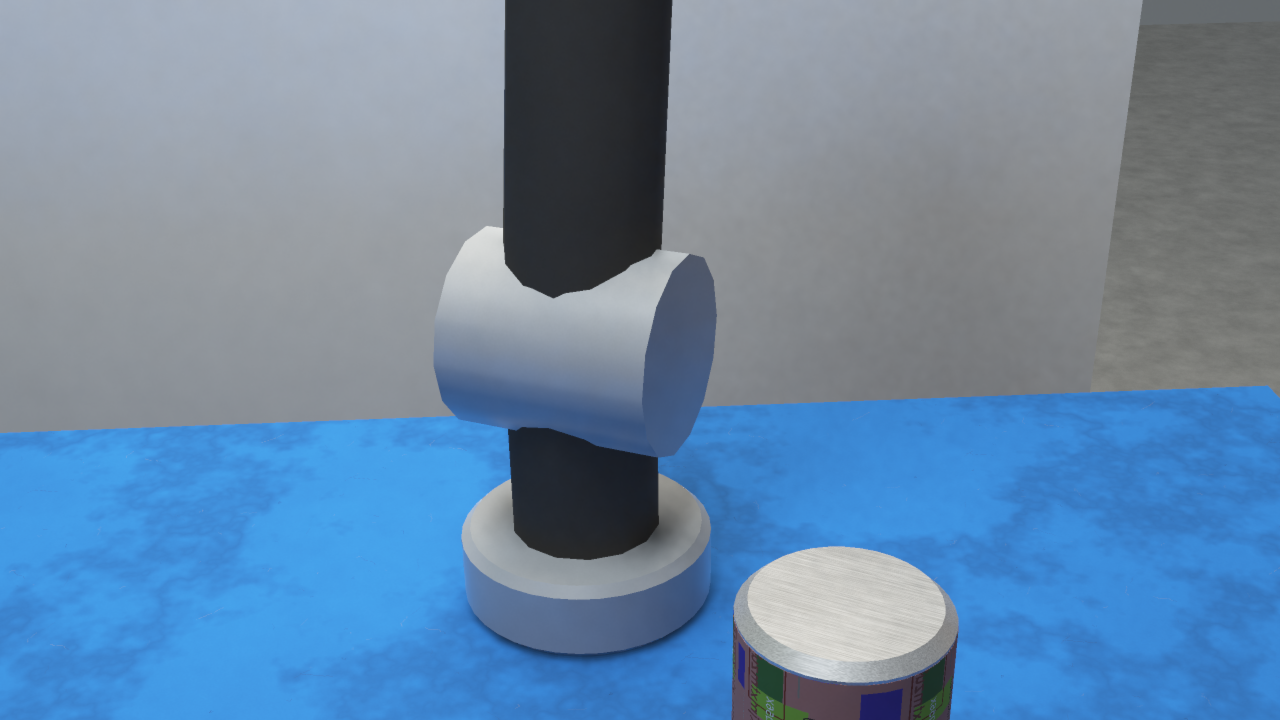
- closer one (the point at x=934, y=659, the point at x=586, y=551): The point at x=934, y=659.
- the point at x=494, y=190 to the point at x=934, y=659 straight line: 27.2 in.
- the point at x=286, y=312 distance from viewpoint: 42.3 in.
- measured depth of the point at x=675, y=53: 39.5 in.
